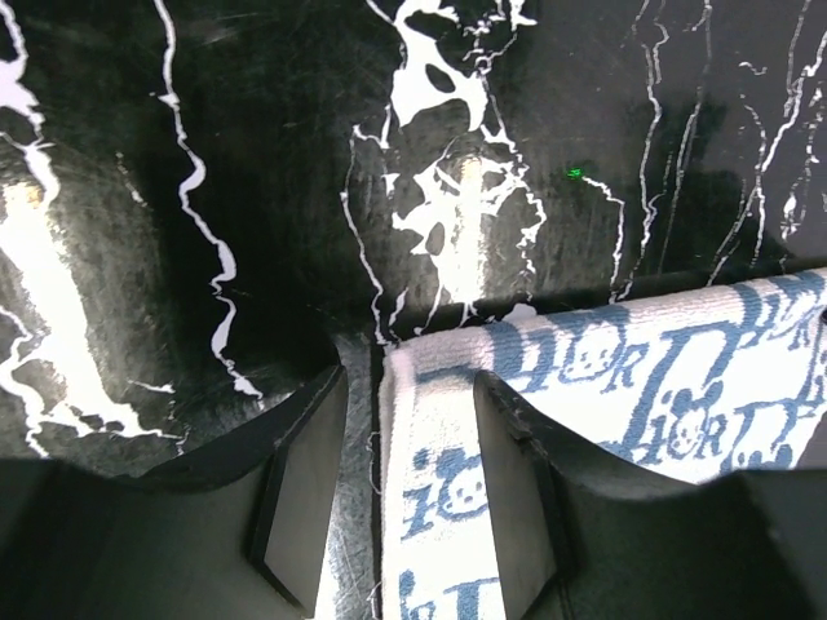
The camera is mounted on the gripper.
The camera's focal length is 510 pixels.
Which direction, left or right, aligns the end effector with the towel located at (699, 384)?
right
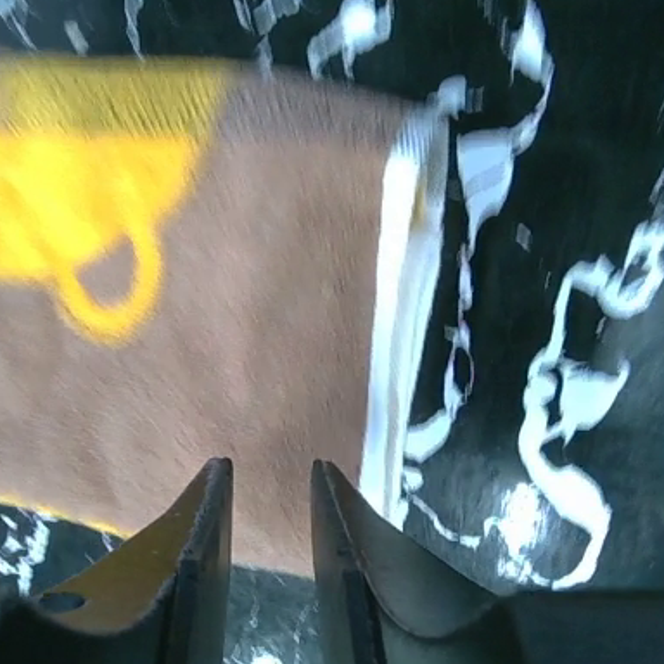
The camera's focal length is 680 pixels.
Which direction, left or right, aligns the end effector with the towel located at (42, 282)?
left
